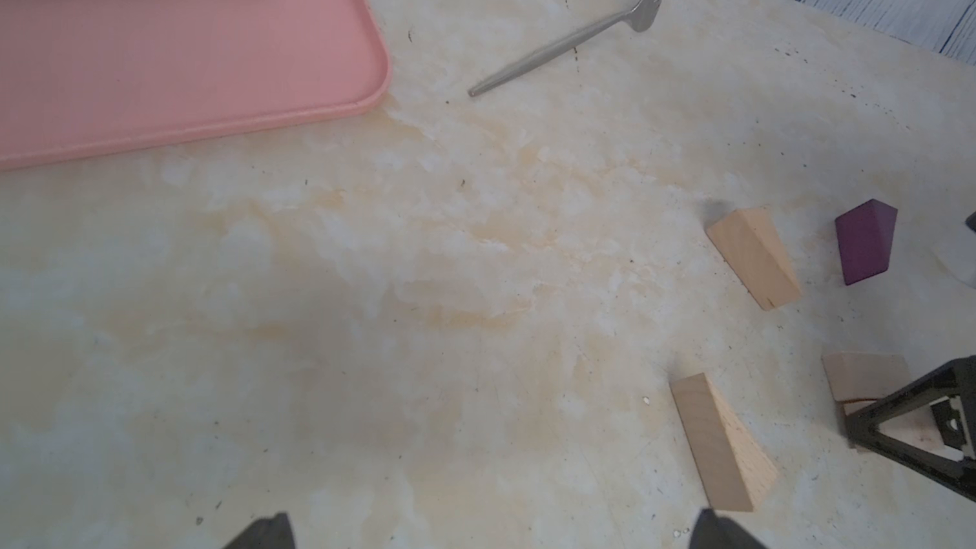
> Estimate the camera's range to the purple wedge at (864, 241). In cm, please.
31.9 centimeters
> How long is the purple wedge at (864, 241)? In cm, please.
5.4 centimeters
